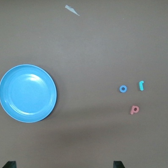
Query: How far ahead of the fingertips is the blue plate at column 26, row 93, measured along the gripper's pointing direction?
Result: 41.3 centimetres
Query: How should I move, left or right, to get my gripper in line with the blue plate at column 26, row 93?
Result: left
